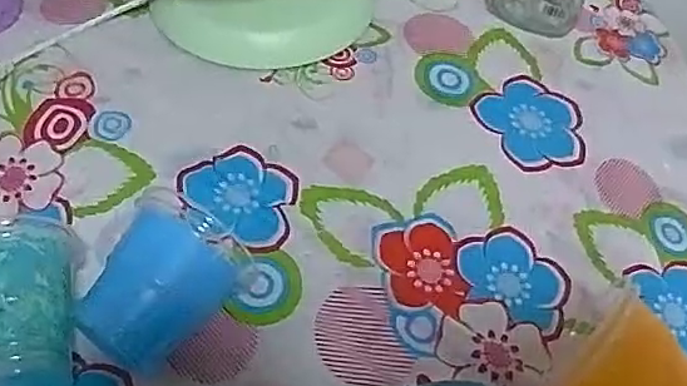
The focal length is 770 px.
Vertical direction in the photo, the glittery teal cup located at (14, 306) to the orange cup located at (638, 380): down.
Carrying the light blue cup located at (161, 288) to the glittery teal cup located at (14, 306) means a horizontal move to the left in the frame.
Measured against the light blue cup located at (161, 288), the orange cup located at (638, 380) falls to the right in the image.
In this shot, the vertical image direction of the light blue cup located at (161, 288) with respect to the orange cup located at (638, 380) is up.
